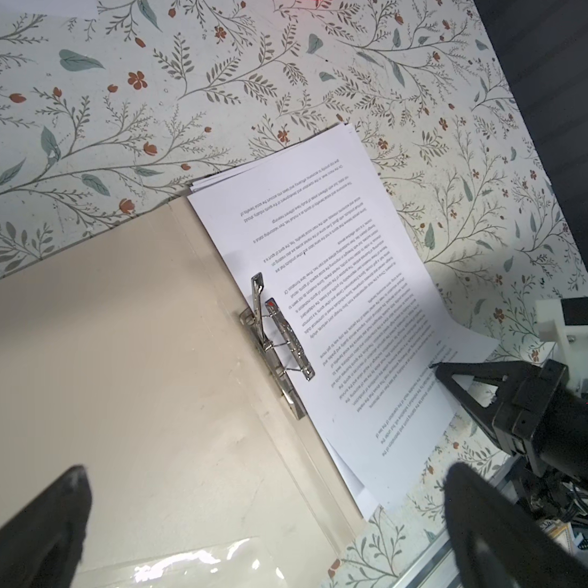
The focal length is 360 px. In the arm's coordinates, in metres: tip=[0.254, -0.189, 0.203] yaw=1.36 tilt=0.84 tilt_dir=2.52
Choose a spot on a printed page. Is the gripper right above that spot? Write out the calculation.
Printed page: at (303, 222)
Spot straight below the gripper: (156, 427)
Error right in the image ≈ 0.126 m
Error up in the image ≈ 0.171 m
Image right, in the arm's axes = (cos(yaw), sin(yaw)) = (cos(1.36), sin(1.36)) = (0.209, 0.978)
Image up, in the arm's axes = (-sin(yaw), cos(yaw)) = (-0.978, 0.209)
Move = error right × image right + error up × image up = 0.126 × (0.209, 0.978) + 0.171 × (-0.978, 0.209) = (-0.141, 0.159) m
Goal = tip + move = (0.254, -0.189) + (-0.141, 0.159) = (0.113, -0.030) m
Length of the move = √((-0.141)² + 0.159²) = 0.213 m
Lined up (within 0.02 m)? 0.213 ≥ 0.02, so no
